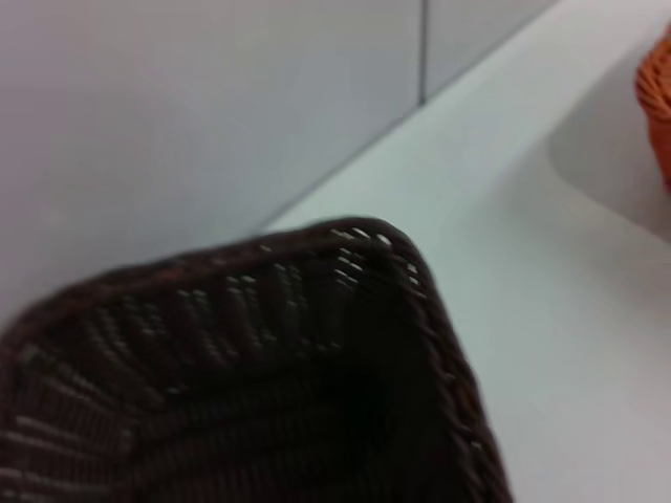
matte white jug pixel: Not in this picture
brown basket in view: True
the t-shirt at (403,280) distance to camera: Can't see any t-shirt
